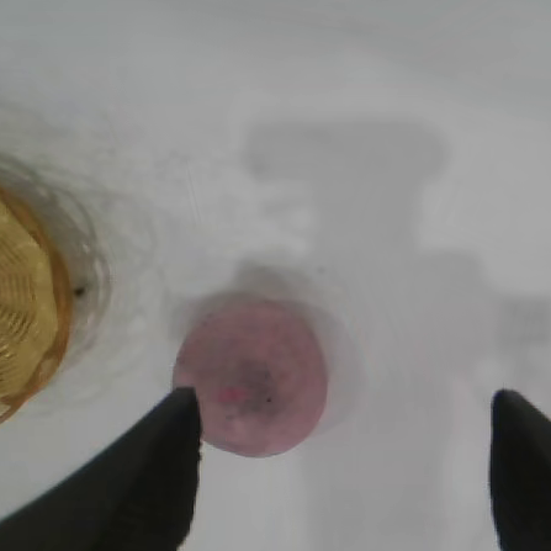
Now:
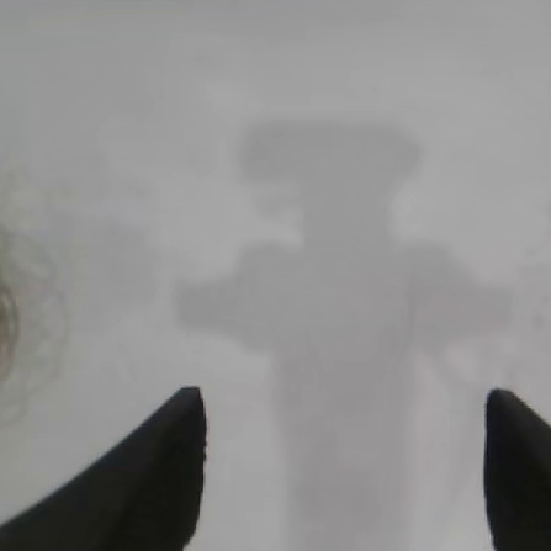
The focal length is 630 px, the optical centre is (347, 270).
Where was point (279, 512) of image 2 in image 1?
[365, 533]
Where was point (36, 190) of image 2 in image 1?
[146, 154]
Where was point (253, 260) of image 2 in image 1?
[369, 256]
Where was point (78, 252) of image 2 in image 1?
[183, 225]
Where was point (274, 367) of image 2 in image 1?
[378, 375]
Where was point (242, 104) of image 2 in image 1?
[379, 83]
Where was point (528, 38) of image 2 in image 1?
out of view
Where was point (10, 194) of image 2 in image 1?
[118, 155]
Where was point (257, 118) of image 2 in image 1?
[393, 101]
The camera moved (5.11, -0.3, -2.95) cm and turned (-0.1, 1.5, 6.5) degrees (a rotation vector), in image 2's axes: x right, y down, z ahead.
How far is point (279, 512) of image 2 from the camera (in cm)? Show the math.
Match in image 1: (365, 533)
Lens distortion: small
Without the rotation = (365, 533) rotated by (0.1, -1.5, -6.5) degrees = (378, 529)
Shift in x = 378 − 279 = 99 px
Pixels from centre = 378 − 347 = 31 px
Depth = (focal length × move right − pixels from centre × move ahead) ÷ shift = (630 × 5.11 − 31 × (-2.95)) ÷ 99 = (3219.3 − (-91.45)) ÷ 99 = 3310.75 ÷ 99 = 33.4 cm
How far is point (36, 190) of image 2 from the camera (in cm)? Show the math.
Match in image 1: (146, 154)
Lens distortion: small
Without the rotation = (146, 154) rotated by (0.1, -1.5, -6.5) degrees = (116, 176)
Shift in x = 116 − 36 = 80 px
Pixels from centre = 116 − 347 = -231 px
Depth = (focal length × move right − pixels from centre × move ahead) ÷ shift = (630 × 5.11 − (-231) × (-2.95)) ÷ 80 = (3219.3 − 681.45) ÷ 80 = 2537.85 ÷ 80 = 31.7 cm
